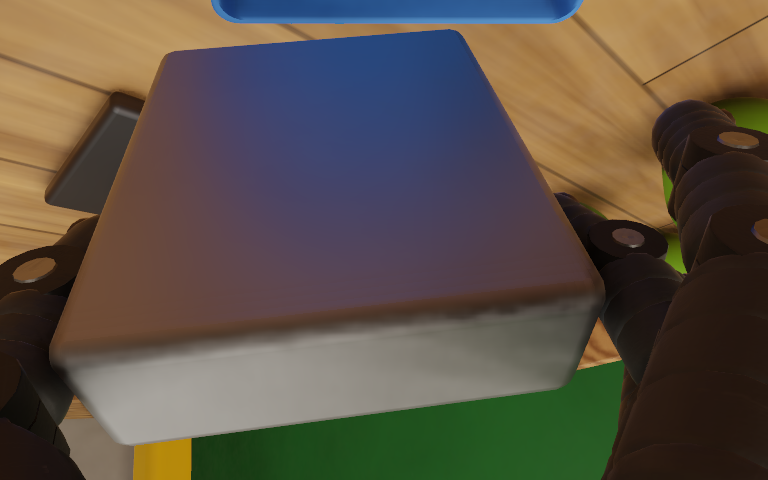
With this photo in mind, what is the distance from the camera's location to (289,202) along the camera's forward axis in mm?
112

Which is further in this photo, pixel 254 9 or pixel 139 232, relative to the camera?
pixel 254 9

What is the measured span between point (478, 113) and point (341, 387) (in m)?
0.077

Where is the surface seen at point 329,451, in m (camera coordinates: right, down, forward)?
(-0.227, 0.879, 2.196)

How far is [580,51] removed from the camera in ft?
1.265

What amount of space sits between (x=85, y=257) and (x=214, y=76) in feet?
0.239

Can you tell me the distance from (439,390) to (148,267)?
0.203ft

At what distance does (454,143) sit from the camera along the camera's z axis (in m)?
0.127

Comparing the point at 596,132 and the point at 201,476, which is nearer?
the point at 596,132

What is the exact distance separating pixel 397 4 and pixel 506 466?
1.640 meters

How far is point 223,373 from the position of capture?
94 millimetres

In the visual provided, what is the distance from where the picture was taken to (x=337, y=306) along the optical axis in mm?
92

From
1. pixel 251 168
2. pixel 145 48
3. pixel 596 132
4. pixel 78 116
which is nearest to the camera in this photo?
pixel 251 168

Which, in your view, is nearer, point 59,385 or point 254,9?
point 59,385

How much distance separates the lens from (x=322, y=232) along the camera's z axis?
0.346 feet

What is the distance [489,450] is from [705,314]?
5.778ft

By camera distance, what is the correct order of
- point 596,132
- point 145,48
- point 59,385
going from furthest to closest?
point 596,132 > point 145,48 > point 59,385

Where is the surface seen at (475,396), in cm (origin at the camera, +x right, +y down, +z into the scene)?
(1.9, 3.3, 11.1)

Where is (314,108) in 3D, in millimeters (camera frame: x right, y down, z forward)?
(-18, -35, 140)

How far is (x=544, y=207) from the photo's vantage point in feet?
0.358

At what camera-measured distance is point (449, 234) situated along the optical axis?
0.104 m

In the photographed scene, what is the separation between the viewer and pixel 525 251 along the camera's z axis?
0.100 meters

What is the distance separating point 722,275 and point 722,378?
0.064 ft
